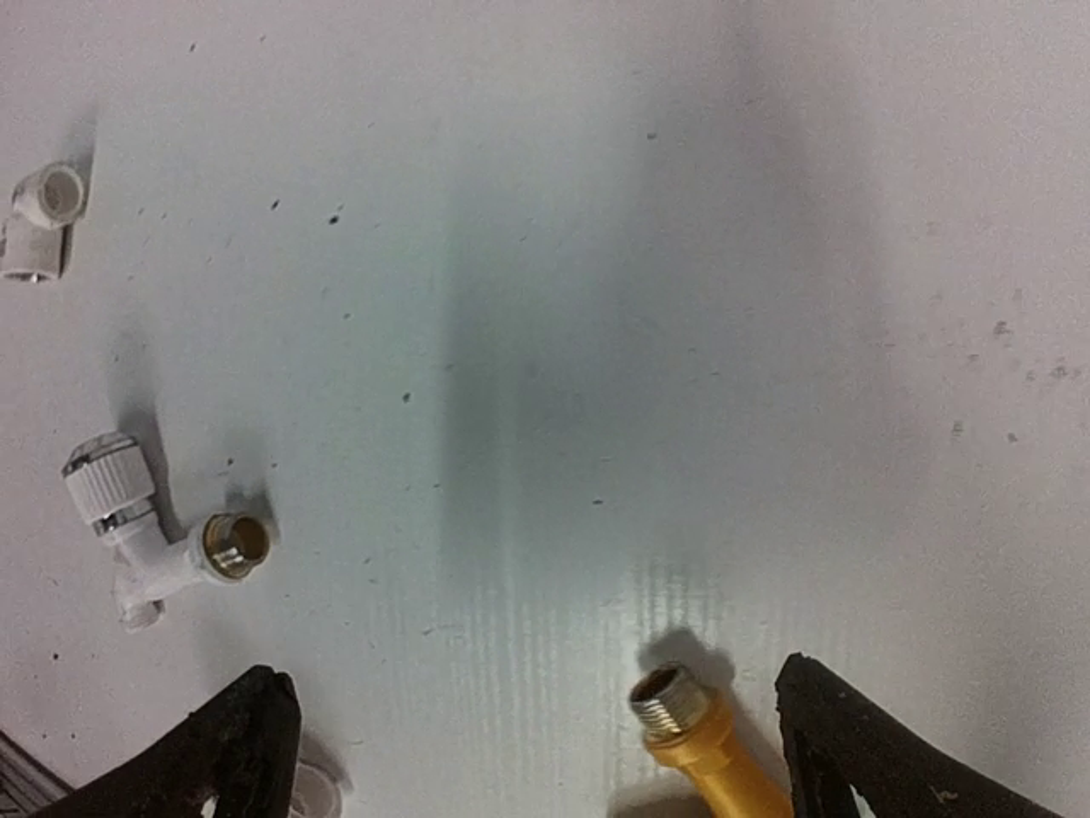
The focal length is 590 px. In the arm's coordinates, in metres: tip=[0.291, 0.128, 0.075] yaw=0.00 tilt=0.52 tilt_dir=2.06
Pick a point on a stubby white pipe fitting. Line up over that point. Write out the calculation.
Stubby white pipe fitting: pixel (108, 478)
Going straight down, the gripper lands at: (610, 576)
Error right in the picture ≈ -0.204 m
Error up in the picture ≈ 0.023 m
Picture right, in the arm's axes = (cos(yaw), sin(yaw)) = (cos(0.00), sin(0.00)) = (1.000, 0.000)
Picture up, in the arm's axes = (-sin(yaw), cos(yaw)) = (0.000, 1.000)
Move = error right × picture right + error up × picture up = -0.204 × (1.000, 0.000) + 0.023 × (0.000, 1.000) = (-0.204, 0.023) m
Goal = tip + move = (0.291, 0.128) + (-0.204, 0.023) = (0.087, 0.151) m
Distance to move = √((-0.204)² + 0.023²) = 0.205 m
Lined up already (within 0.02 m)? 0.205 ≥ 0.02, so no
